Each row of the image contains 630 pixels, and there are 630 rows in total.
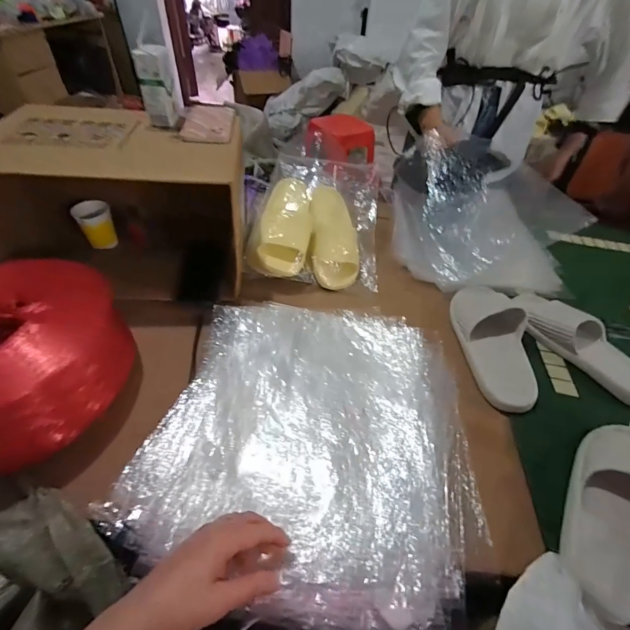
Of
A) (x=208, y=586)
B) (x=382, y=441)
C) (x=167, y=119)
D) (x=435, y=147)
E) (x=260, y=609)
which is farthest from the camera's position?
(x=435, y=147)

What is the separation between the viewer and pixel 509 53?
2.866 ft

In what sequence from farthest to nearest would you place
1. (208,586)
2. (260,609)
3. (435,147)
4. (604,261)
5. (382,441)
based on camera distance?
1. (604,261)
2. (435,147)
3. (382,441)
4. (260,609)
5. (208,586)

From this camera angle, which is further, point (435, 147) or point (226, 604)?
point (435, 147)

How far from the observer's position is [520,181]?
85.9 centimetres

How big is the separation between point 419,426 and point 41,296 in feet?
1.850

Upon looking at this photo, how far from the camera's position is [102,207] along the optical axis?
70.9 centimetres

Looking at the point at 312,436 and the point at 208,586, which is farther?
the point at 312,436

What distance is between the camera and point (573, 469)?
47.9 centimetres

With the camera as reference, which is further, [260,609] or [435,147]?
[435,147]

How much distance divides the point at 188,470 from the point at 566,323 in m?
0.658

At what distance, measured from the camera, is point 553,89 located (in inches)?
40.76

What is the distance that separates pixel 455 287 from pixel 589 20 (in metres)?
0.780

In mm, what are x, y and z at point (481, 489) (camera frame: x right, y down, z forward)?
(227, 239, 471)

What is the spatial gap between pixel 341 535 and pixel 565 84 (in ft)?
4.304

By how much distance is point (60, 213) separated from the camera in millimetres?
676

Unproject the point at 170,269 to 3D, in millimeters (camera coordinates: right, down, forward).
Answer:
(-294, -92, 702)

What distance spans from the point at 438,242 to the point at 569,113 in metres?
0.667

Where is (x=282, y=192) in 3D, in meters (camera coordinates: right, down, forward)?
(-0.069, -0.262, 0.738)

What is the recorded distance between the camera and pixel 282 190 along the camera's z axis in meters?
0.747

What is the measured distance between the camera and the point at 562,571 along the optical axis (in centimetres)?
38.4

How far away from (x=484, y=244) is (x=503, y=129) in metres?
0.467

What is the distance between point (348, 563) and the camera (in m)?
0.374
